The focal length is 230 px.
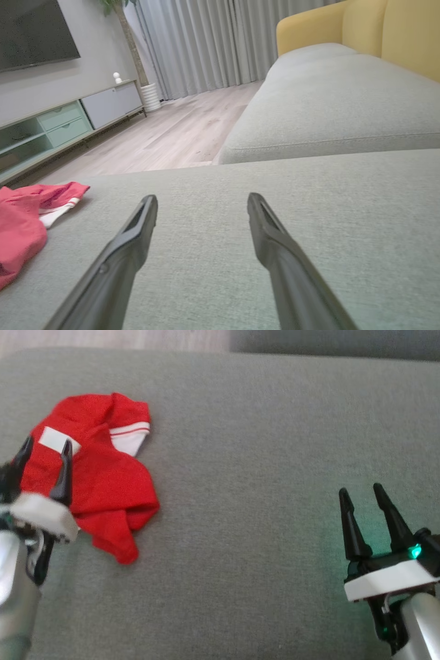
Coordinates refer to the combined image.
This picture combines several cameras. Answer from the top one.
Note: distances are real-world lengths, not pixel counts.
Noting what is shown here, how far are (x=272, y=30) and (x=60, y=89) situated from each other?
2.646 meters

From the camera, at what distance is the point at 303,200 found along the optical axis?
0.247 m

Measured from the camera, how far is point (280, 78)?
3.482 feet

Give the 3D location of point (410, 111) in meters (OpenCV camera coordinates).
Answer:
(0.377, -0.105, 0.478)

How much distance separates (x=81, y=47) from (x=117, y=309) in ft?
10.481

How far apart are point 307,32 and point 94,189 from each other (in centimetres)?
255.3

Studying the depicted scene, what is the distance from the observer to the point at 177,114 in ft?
8.737

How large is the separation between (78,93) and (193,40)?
1.834 metres

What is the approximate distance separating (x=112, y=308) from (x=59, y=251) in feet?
0.870

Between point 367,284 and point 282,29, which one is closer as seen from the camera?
point 367,284

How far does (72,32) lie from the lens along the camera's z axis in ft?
7.890

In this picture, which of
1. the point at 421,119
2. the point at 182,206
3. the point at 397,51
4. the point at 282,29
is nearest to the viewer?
the point at 182,206

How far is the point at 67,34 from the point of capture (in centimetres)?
227.8

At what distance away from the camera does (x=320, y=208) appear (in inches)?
9.11

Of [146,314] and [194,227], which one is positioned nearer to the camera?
[146,314]

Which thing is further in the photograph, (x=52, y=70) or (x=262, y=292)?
(x=52, y=70)

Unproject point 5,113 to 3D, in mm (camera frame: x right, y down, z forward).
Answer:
(-1827, -449, 1770)

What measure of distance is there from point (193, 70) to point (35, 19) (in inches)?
81.80

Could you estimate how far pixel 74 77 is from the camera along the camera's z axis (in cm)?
239.7

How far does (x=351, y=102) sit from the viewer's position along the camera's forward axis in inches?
22.09

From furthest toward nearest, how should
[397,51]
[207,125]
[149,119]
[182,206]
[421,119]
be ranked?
[149,119] > [207,125] > [397,51] > [421,119] > [182,206]

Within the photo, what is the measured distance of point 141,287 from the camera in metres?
0.184

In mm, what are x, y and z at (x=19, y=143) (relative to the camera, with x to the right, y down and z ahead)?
(-1573, -174, 1632)
